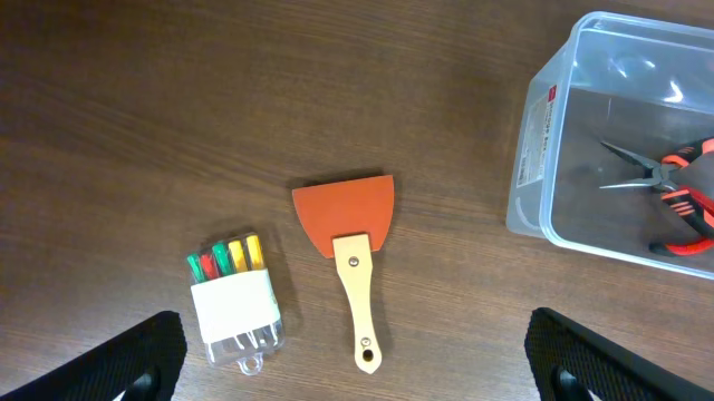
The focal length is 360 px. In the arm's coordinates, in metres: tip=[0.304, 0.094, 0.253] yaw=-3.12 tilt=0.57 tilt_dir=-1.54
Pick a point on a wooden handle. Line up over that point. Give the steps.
Wooden handle: at (353, 252)
Going straight down, the gripper lands at: (359, 265)
Offset right in the image ≈ -0.006 m
Offset up in the image ≈ 0.013 m
Image right, in the arm's axes = (cos(yaw), sin(yaw)) = (cos(-3.12), sin(-3.12)) = (-1.000, -0.022)
Image up, in the arm's axes = (-sin(yaw), cos(yaw)) = (0.022, -1.000)
Move = offset right × image right + offset up × image up = -0.006 × (-1.000, -0.022) + 0.013 × (0.022, -1.000) = (0.006, -0.013) m
New position = tip + move = (0.304, 0.094) + (0.006, -0.013) = (0.310, 0.081) m
Length of the move = √(0.006² + (-0.013)²) = 0.014 m
Already lined up (within 0.02 m)? 0.014 < 0.02, so yes
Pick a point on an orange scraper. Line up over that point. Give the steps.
Orange scraper: at (346, 207)
Going straight down, the gripper lands at: (359, 265)
Offset right in the image ≈ -0.013 m
Offset up in the image ≈ 0.055 m
Image right, in the arm's axes = (cos(yaw), sin(yaw)) = (cos(-3.12), sin(-3.12)) = (-1.000, -0.022)
Image up, in the arm's axes = (-sin(yaw), cos(yaw)) = (0.022, -1.000)
Move = offset right × image right + offset up × image up = -0.013 × (-1.000, -0.022) + 0.055 × (0.022, -1.000) = (0.014, -0.055) m
New position = tip + move = (0.304, 0.094) + (0.014, -0.055) = (0.318, 0.039) m
Length of the move = √(0.014² + (-0.055)²) = 0.057 m
Already lined up (within 0.02 m)? 0.057 ≥ 0.02, so no
